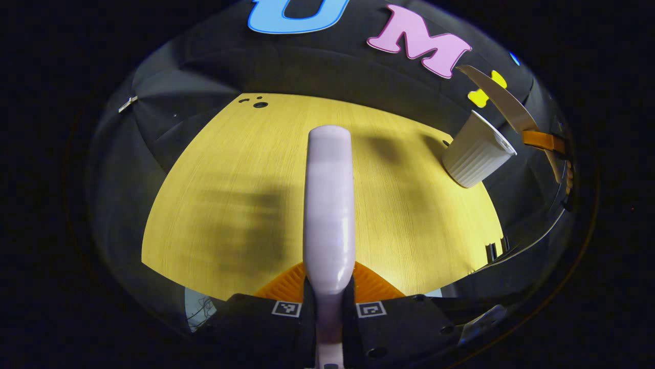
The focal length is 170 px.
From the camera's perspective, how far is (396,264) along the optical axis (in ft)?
0.823

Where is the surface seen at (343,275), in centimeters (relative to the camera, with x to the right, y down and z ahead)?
(1.1, 6.9, 9.7)

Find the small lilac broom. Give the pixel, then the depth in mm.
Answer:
(328, 205), 114 mm

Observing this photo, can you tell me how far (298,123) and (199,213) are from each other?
1.240ft

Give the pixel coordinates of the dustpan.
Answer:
(504,102)

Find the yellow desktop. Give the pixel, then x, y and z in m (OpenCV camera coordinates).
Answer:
[230,205], at (-0.179, 0.038, 0.263)

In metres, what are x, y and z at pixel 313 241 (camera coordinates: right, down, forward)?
(-0.010, 0.041, 0.105)

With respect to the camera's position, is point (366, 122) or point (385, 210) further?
point (366, 122)

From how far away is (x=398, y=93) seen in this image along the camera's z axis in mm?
497

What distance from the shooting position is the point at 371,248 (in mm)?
265

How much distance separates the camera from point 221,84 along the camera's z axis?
0.438m

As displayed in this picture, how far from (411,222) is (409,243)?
0.054m

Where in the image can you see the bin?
(476, 151)

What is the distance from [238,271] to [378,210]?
28.5 centimetres

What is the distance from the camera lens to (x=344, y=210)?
11.3cm

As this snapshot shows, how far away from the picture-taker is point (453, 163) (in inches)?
16.49

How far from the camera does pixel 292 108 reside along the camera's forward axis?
19.59 inches

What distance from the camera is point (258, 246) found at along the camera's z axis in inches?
9.12

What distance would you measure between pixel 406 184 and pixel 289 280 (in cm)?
36.5

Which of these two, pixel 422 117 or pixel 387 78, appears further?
pixel 422 117
